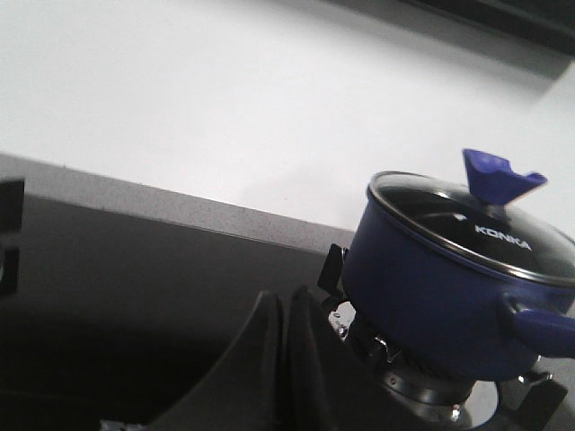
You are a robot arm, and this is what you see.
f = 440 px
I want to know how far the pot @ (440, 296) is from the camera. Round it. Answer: About 0.28m
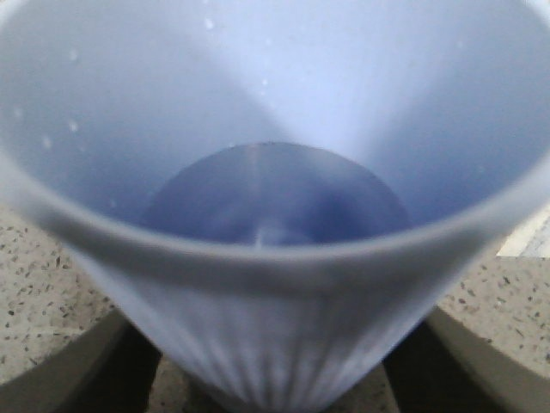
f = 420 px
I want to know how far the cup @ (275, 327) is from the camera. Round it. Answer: About 0.06m
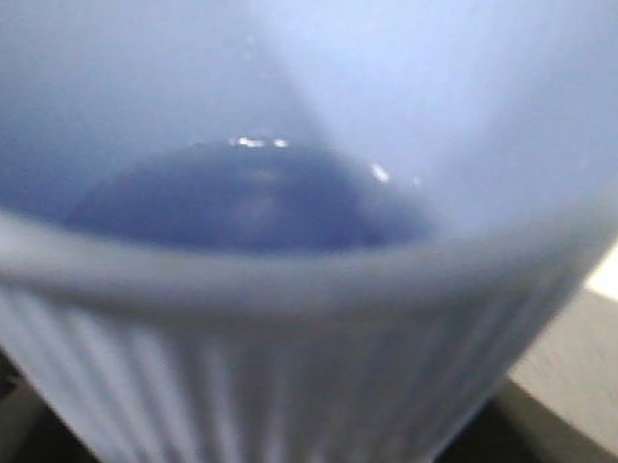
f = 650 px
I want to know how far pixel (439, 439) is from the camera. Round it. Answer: About 0.08m
